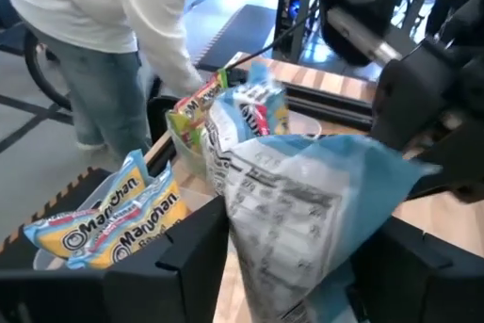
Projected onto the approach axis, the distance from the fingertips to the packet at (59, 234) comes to 14.3 centimeters.
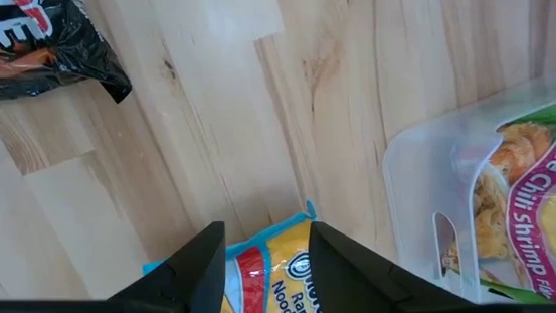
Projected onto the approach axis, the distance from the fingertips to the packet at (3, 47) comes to 4.8 centimeters.
